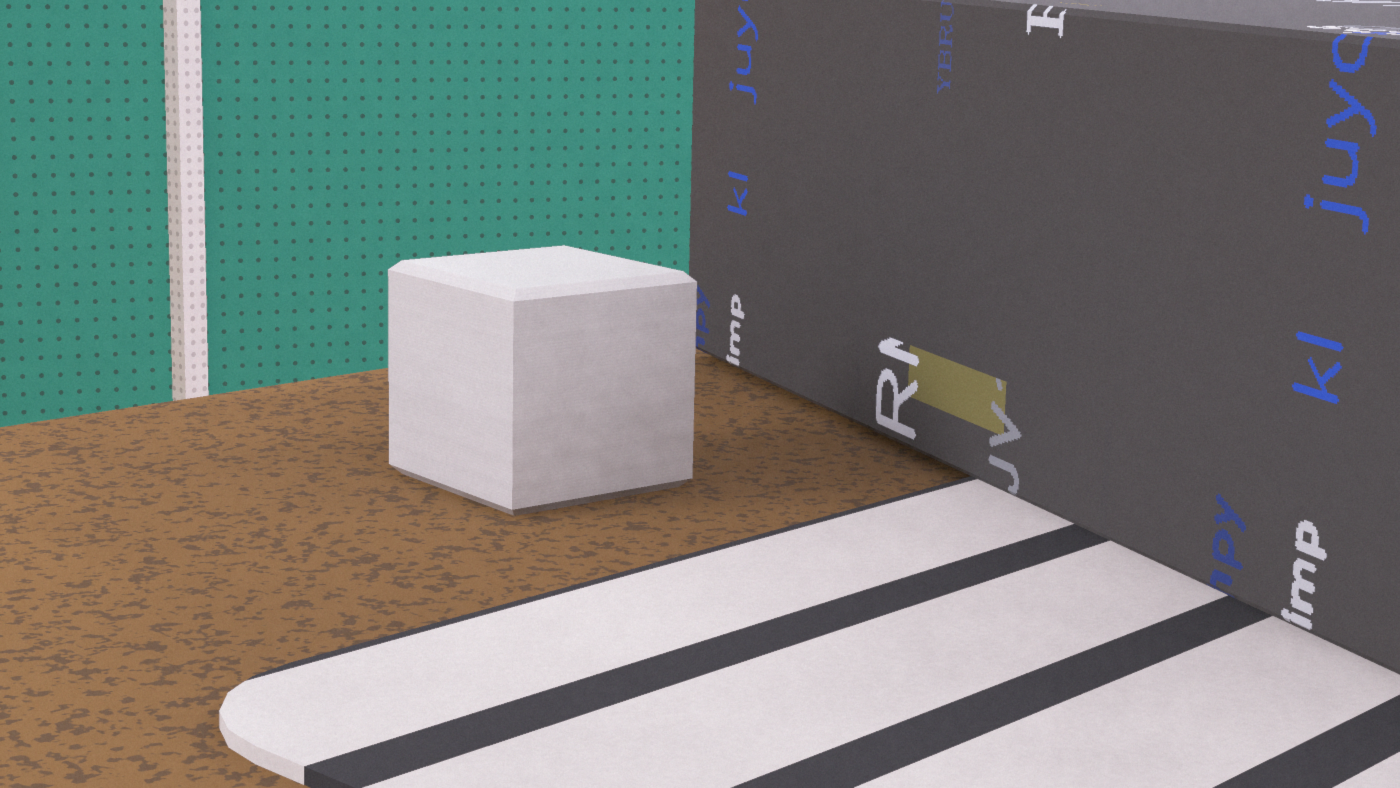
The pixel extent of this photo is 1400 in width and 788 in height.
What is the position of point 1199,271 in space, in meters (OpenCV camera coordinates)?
(0.055, -0.013, 0.257)

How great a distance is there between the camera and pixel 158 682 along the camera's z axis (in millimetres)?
226

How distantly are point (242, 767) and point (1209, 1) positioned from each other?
0.561 feet

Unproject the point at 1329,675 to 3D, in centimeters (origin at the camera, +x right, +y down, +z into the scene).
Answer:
(6.2, 2.8, 23.1)

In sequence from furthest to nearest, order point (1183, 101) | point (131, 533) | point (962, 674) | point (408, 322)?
point (408, 322), point (131, 533), point (1183, 101), point (962, 674)

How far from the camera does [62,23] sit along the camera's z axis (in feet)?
9.83

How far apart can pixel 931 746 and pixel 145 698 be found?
2.92 inches

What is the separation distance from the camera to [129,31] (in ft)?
9.94

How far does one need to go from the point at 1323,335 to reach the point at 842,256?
0.11m

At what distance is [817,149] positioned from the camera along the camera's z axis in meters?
0.34

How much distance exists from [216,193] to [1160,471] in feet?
9.65

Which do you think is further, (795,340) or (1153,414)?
(795,340)

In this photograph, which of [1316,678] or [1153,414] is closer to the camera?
[1316,678]

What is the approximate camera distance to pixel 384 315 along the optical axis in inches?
127.05

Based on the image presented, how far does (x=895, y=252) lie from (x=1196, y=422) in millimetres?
72

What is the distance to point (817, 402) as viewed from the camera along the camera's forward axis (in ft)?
1.14

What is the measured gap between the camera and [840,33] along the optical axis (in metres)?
0.33

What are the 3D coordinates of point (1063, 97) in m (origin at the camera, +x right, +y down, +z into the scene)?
(0.043, -0.035, 0.280)

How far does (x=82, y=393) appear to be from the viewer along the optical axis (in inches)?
122.06

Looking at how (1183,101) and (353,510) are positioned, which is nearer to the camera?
(1183,101)

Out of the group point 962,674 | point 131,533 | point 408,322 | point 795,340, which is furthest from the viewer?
point 795,340

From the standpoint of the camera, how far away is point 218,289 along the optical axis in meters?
3.14

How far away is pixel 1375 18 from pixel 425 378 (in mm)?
124
